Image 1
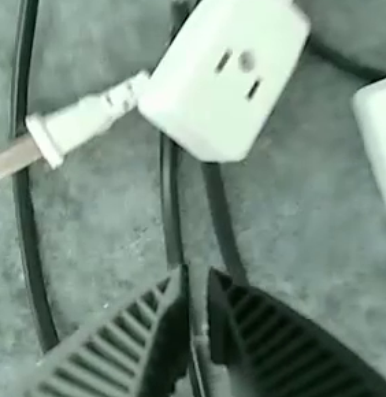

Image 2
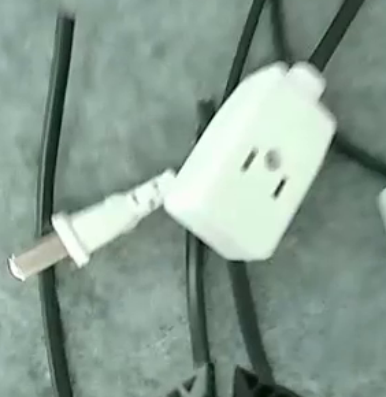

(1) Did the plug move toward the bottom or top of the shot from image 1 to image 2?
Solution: Bottom
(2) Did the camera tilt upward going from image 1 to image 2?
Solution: Yes
